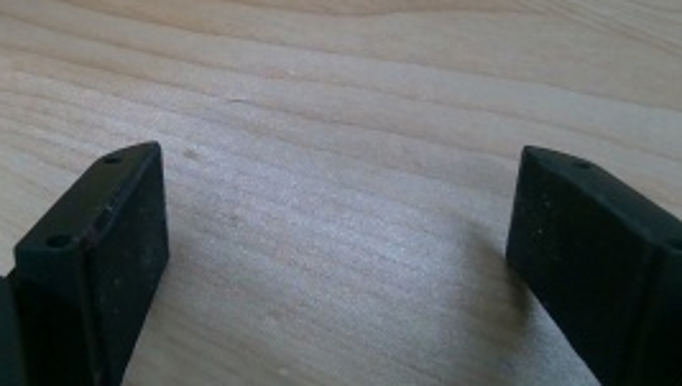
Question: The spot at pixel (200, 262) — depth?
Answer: 10.4 cm

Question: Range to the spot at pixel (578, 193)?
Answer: 7.9 cm

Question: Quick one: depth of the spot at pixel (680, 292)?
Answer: 6.8 cm

